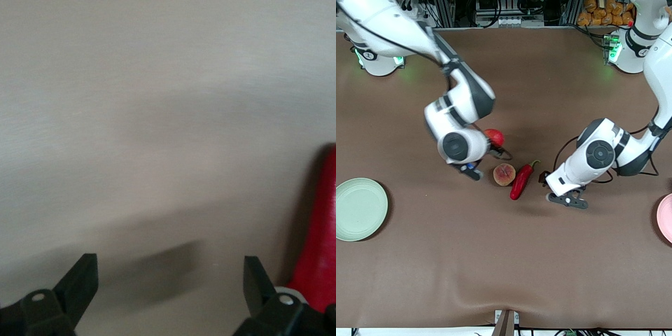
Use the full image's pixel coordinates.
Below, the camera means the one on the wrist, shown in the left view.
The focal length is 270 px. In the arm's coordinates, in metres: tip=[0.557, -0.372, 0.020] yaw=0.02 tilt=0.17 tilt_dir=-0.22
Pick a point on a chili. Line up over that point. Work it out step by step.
Chili: at (335, 224)
Going straight down, the gripper lands at: (166, 255)
Gap right in the picture ≈ 0.109 m
Gap up in the picture ≈ 0.025 m
Picture right, in the arm's axes = (cos(yaw), sin(yaw)) = (cos(0.02), sin(0.02)) = (1.000, 0.020)
Picture up, in the arm's axes = (-sin(yaw), cos(yaw)) = (-0.020, 1.000)
Move = gap right * picture right + gap up * picture up = 0.109 * (1.000, 0.020) + 0.025 * (-0.020, 1.000) = (0.108, 0.027) m
New position = tip + move = (0.557, -0.372) + (0.108, 0.027) = (0.665, -0.345) m
Length of the move = sqrt(0.108^2 + 0.027^2) = 0.111 m
Lined up before moving (within 0.02 m)? 0.111 >= 0.02, so no
